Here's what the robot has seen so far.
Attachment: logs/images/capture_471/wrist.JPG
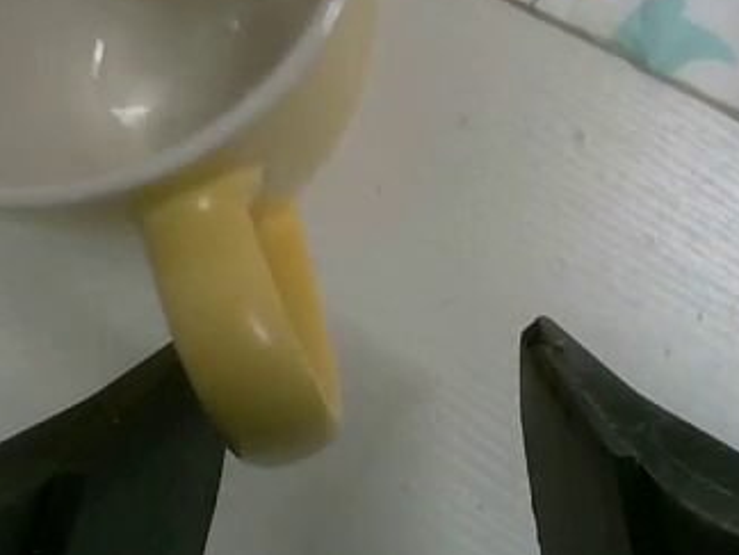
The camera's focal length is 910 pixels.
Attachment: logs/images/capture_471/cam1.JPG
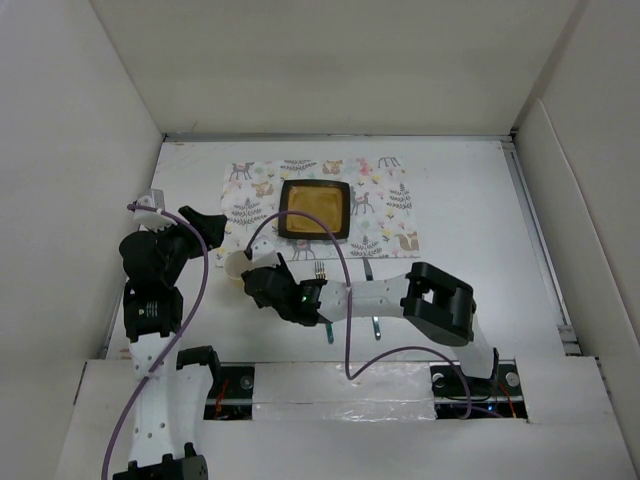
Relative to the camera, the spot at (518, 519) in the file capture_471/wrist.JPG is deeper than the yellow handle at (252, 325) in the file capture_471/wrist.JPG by 9.3 cm.
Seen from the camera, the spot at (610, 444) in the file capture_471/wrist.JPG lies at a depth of 9.2 cm.
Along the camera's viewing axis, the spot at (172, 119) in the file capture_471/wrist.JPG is 19.1 cm out.
